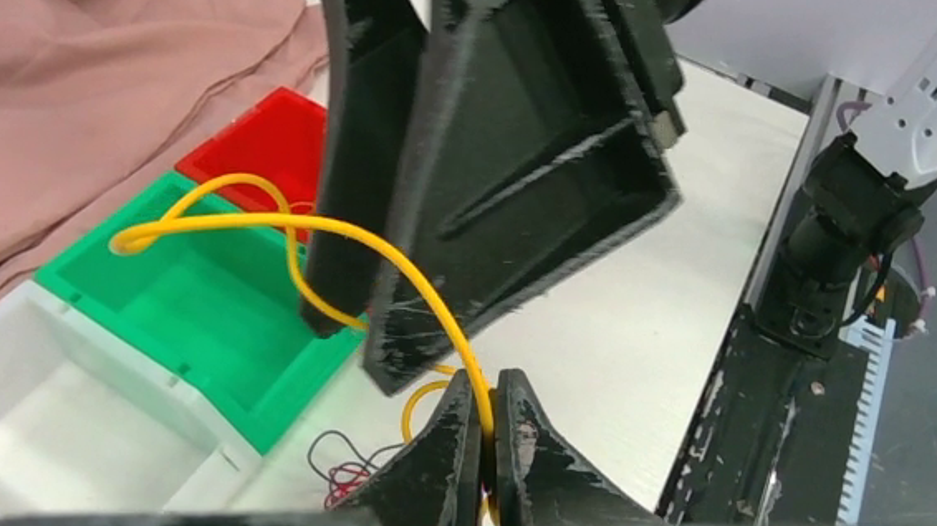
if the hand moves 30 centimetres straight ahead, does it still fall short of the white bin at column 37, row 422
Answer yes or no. no
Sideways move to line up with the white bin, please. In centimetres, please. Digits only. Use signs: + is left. +30.4
